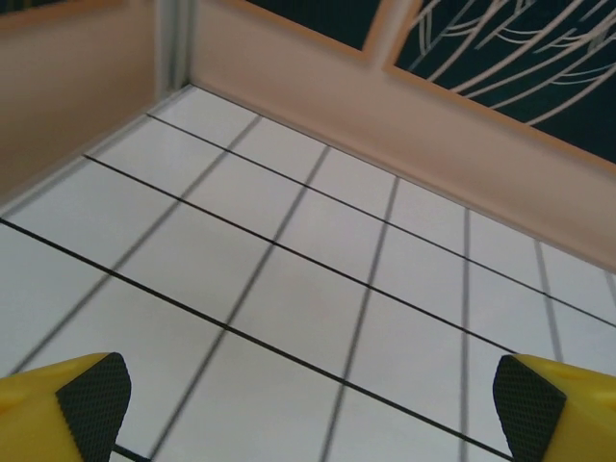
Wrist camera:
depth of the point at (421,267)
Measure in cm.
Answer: 40.1
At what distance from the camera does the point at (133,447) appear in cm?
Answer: 22.5
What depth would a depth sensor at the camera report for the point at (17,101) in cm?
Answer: 32.8
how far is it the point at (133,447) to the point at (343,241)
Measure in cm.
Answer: 25.1
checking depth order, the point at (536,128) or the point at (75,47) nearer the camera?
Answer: point at (75,47)
